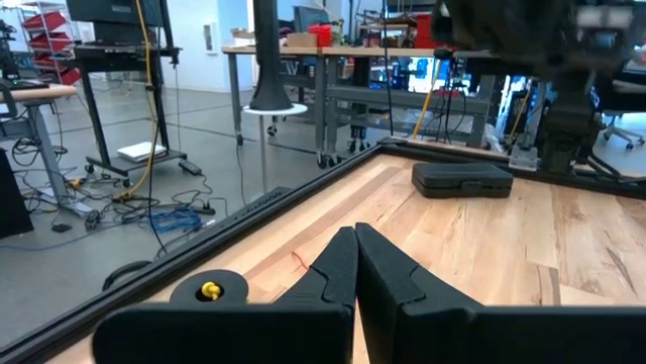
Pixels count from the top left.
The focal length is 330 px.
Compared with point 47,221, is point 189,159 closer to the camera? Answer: No.
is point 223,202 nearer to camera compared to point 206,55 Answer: Yes.
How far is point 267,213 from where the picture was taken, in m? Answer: 0.47 metres.
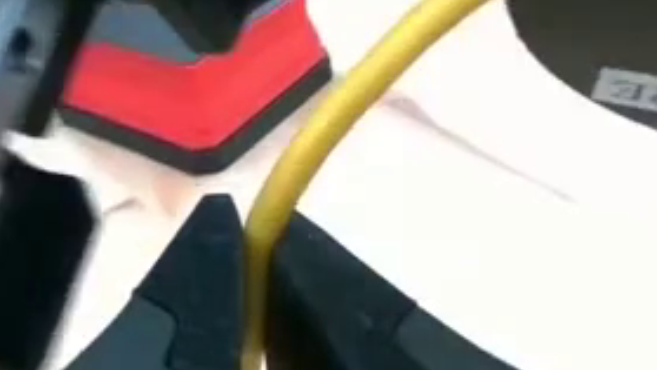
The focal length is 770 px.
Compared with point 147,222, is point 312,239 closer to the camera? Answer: Yes.
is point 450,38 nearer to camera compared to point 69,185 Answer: No.
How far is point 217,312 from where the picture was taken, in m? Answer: 0.07 metres.
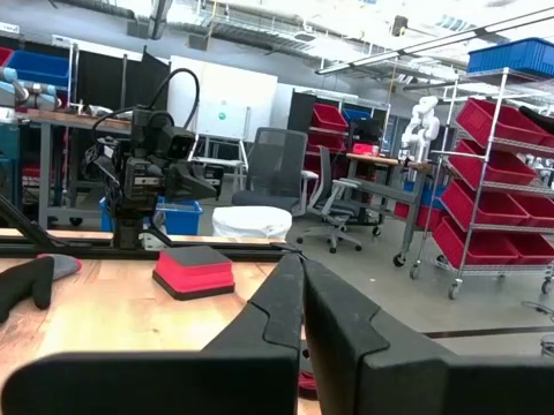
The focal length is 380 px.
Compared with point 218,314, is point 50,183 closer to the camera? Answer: No.
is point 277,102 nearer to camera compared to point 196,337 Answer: No.
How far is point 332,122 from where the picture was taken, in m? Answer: 4.21 metres.
